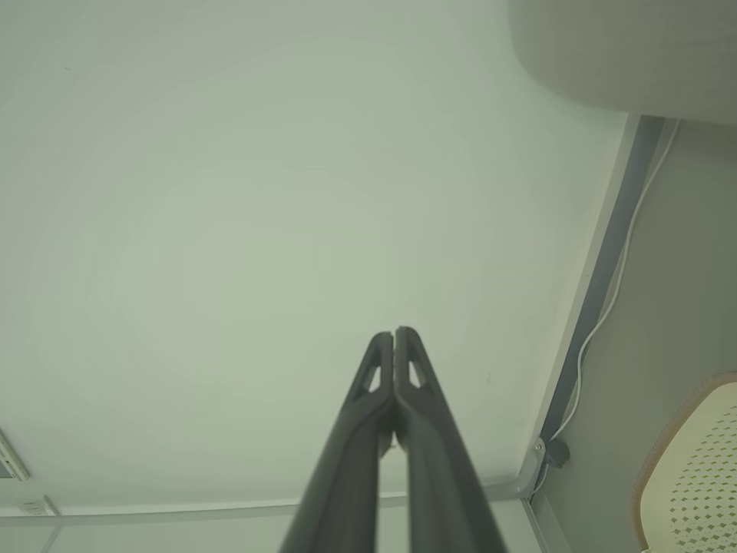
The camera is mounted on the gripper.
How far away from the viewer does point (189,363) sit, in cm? It's about 75 centimetres away.
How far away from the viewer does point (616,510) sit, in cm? It's about 68 centimetres away.
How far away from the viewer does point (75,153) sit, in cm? It's about 57 centimetres away.
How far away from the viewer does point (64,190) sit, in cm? It's about 59 centimetres away.
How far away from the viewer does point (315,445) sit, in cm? It's about 86 centimetres away.
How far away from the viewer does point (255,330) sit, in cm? It's about 73 centimetres away.
